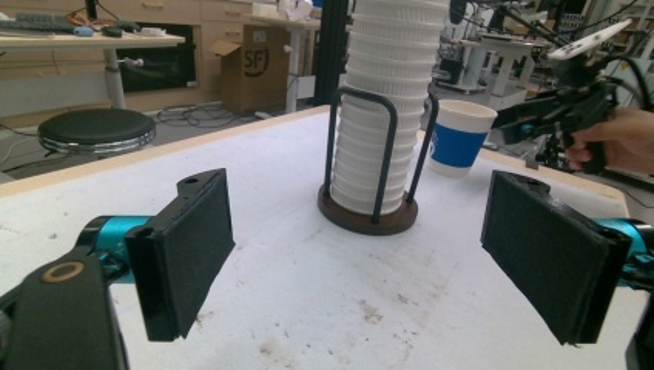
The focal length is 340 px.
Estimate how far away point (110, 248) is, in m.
0.074
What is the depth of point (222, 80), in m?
2.639
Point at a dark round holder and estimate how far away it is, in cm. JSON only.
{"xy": [389, 224], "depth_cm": 32.2}
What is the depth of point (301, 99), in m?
2.606
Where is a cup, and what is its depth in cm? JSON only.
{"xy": [466, 119], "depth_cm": 42.0}
